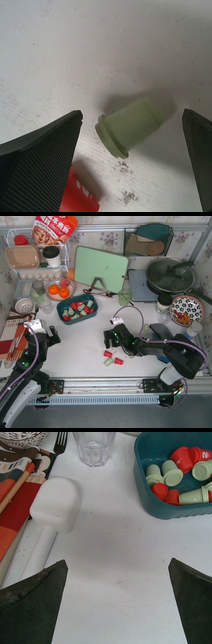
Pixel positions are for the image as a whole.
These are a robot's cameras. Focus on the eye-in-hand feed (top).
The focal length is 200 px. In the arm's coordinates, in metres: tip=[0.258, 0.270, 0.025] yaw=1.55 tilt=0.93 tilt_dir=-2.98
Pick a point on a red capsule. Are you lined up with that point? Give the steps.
Red capsule: at (82, 199)
Going straight down, the gripper lands at: (124, 116)
Error right in the picture ≈ -0.033 m
Error up in the picture ≈ -0.065 m
Picture right, in the arm's axes = (cos(yaw), sin(yaw)) = (cos(1.55), sin(1.55)) = (0.021, 1.000)
Picture up, in the arm's axes = (-sin(yaw), cos(yaw)) = (-1.000, 0.021)
Move = error right * picture right + error up * picture up = -0.033 * (0.021, 1.000) + (-0.065) * (-1.000, 0.021) = (0.064, -0.034) m
New position = tip + move = (0.258, 0.270) + (0.064, -0.034) = (0.322, 0.236) m
Distance to move = sqrt(0.064^2 + (-0.034)^2) = 0.072 m
Lined up (within 0.02 m)? 0.072 >= 0.02, so no
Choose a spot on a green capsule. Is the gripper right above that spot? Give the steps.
Green capsule: at (128, 126)
Going straight down, the gripper lands at: (124, 116)
Error right in the picture ≈ 0.006 m
Error up in the picture ≈ -0.006 m
Picture right, in the arm's axes = (cos(yaw), sin(yaw)) = (cos(1.55), sin(1.55)) = (0.021, 1.000)
Picture up, in the arm's axes = (-sin(yaw), cos(yaw)) = (-1.000, 0.021)
Move = error right * picture right + error up * picture up = 0.006 * (0.021, 1.000) + (-0.006) * (-1.000, 0.021) = (0.006, 0.006) m
New position = tip + move = (0.258, 0.270) + (0.006, 0.006) = (0.264, 0.276) m
Distance to move = sqrt(0.006^2 + 0.006^2) = 0.008 m
Lined up (within 0.02 m)? 0.008 < 0.02, so yes
